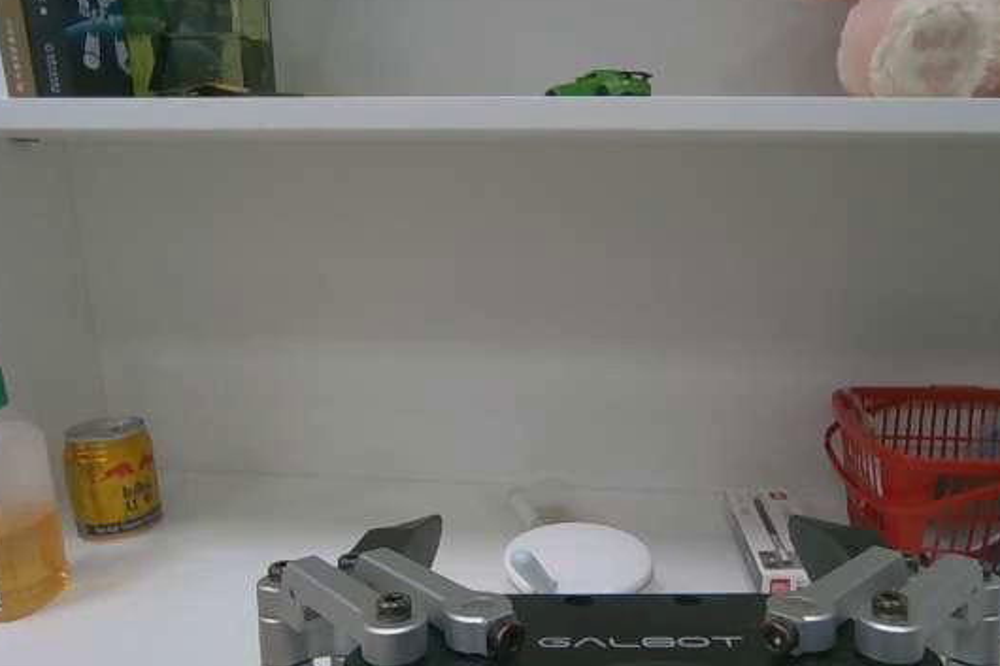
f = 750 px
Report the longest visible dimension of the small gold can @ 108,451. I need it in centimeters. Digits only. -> 9.7
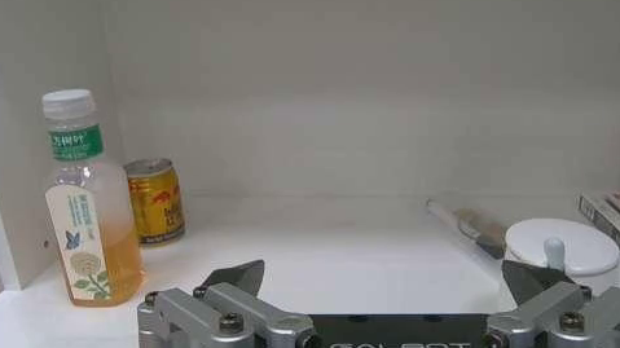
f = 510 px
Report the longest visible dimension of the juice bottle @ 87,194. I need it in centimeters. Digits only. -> 20.4
